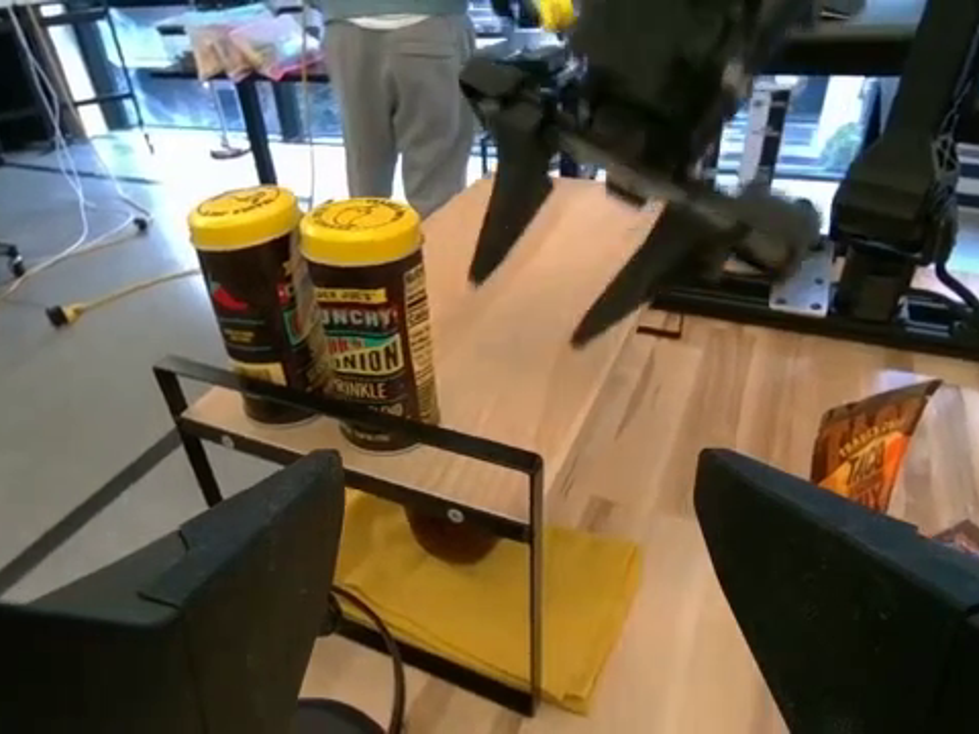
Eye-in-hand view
**Where's the yellow-lidded spice jar at [245, 221] relative to you, gripper frame, all three ways? Give it in meters. Return JSON. Use signs: + is right and up and forward.**
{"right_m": -0.095, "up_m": 0.022, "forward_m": 0.180}

**Could you tell me how far to the left or right the yellow cloth at [453, 608] is from the fingers? Give it in meters. Return JSON. Positive means right.**
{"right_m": -0.008}

**How much more forward travel do the fingers need to be level with the yellow cloth at [453, 608]? Give it in meters. Return JSON.**
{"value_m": 0.233}

